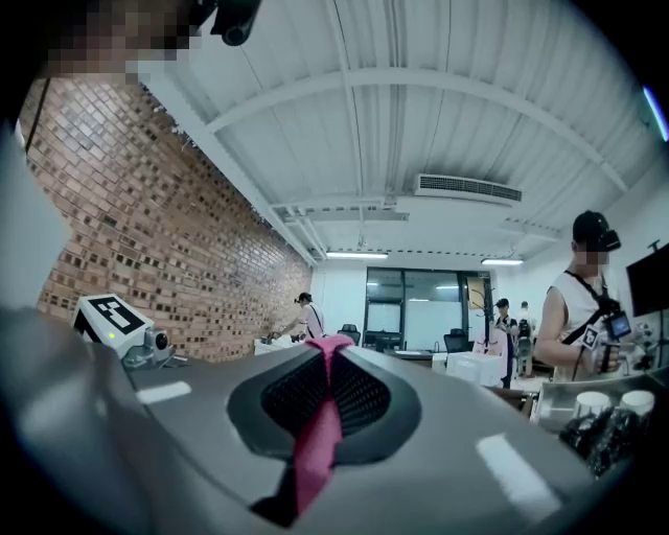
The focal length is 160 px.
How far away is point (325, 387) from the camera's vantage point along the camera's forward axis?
9.4cm

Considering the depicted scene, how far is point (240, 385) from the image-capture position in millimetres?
50

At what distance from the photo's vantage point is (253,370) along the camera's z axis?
0.06 meters

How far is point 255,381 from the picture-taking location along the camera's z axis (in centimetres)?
5.4

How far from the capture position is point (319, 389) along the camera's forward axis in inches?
3.49

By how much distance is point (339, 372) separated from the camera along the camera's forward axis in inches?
3.63

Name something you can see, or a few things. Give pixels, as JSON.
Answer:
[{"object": "cloth", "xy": [316, 439]}]

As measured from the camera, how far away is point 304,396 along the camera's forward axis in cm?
7.5
